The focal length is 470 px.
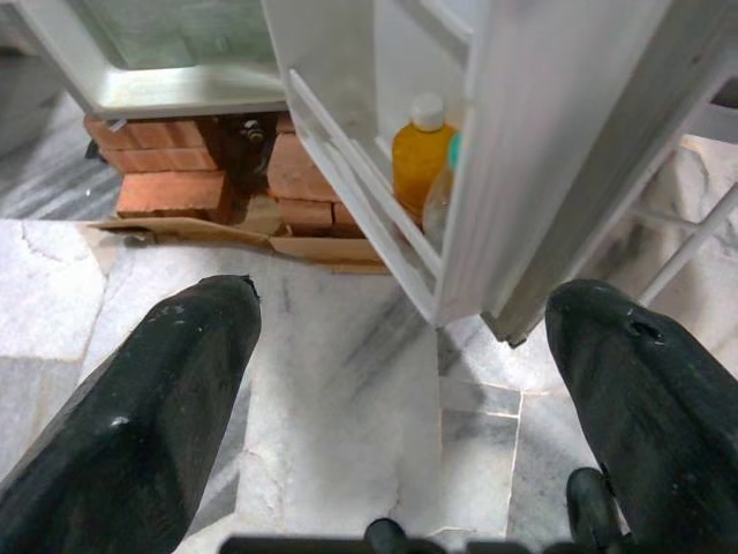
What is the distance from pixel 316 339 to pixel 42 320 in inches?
19.60

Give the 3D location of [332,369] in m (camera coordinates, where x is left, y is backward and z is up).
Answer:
(0.064, -0.749, -0.147)

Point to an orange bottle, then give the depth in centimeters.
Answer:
(414, 163), 40.7 centimeters

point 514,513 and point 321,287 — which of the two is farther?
point 321,287

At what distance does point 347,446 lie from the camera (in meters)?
0.70

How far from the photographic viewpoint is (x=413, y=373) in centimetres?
73.6

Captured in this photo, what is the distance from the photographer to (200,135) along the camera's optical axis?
0.79 metres

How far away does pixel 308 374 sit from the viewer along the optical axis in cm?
74.9

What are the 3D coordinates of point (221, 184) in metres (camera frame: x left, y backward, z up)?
(0.273, -0.845, 0.169)

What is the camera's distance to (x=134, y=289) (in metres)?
0.84

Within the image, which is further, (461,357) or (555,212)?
(461,357)

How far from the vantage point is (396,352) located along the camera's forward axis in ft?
2.47

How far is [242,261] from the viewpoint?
846 mm

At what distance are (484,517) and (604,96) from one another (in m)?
0.58

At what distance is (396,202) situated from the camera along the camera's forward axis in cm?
41.0

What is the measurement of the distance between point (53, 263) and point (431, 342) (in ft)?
2.36

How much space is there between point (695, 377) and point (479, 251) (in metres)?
0.26

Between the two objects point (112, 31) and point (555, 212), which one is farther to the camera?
point (112, 31)
